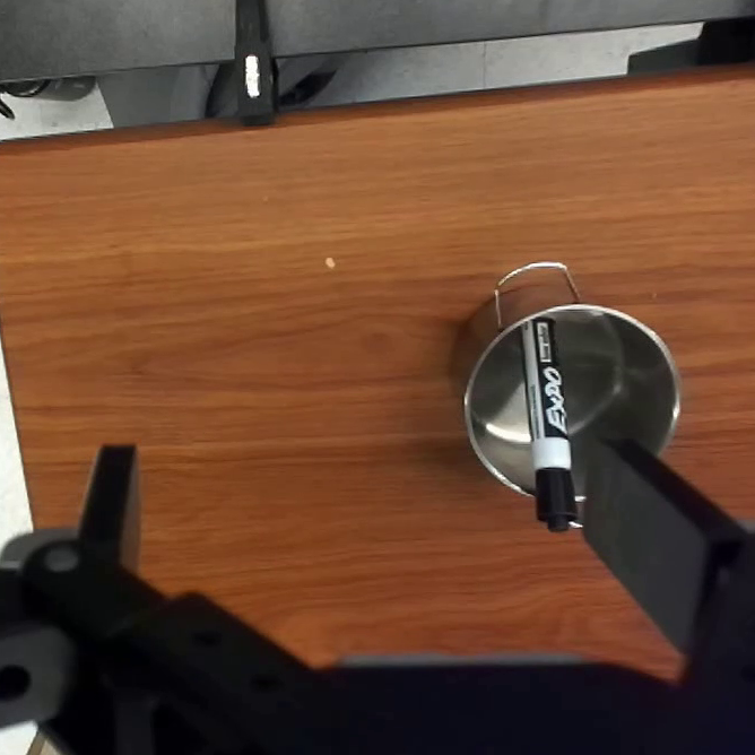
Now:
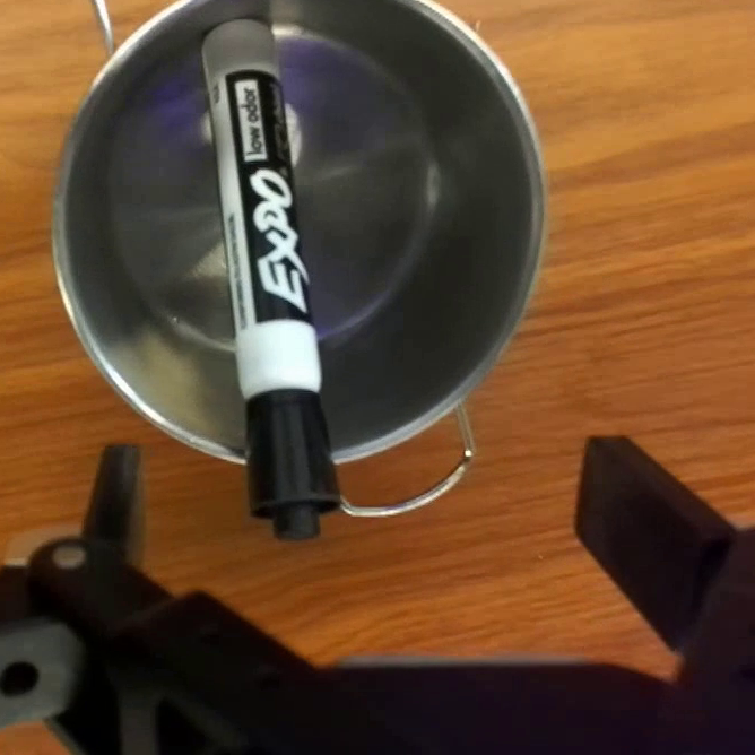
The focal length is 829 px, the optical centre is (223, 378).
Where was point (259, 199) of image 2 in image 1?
[547, 381]
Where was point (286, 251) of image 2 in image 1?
[559, 406]
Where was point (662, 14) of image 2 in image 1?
[752, 298]
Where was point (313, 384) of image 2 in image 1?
[567, 466]
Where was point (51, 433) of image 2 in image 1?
[398, 468]
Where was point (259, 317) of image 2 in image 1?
[546, 434]
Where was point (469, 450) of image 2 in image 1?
hidden
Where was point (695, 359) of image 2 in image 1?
[754, 472]
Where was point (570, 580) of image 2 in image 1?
hidden
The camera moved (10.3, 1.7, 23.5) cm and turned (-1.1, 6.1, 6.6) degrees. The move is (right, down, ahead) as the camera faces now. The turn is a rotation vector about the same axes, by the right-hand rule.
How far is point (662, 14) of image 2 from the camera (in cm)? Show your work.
Match in image 1: (752, 298)
Lens distortion: small
Corrected for the turn = (752, 298) rotated by (1.1, -6.1, -6.6) degrees = (624, 235)
Shift in y = 235 - 14 = 221 px
Pixels from centre = 235 - 378 = -143 px
Depth = (focal length * move down - pixels from centre * move ahead) / shift = (829 * 1.7 - (-143) * 23.5) / 221 = (1409.3 - (-3360.5)) / 221 = 4769.8 / 221 = 21.6 cm
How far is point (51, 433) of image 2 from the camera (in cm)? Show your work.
Match in image 1: (398, 468)
Lens distortion: small
Corrected for the turn = (398, 468) rotated by (1.1, -6.1, -6.6) degrees = (316, 435)
Shift in x = 316 - 51 = 265 px
Pixels from centre = 316 - 223 = 93 px
Depth = (focal length * move right - pixels from centre * move ahead) / shift = (829 * 10.3 - 93 * 23.5) / 265 = (8538.7 - 2185.5) / 265 = 6353.2 / 265 = 24.0 cm
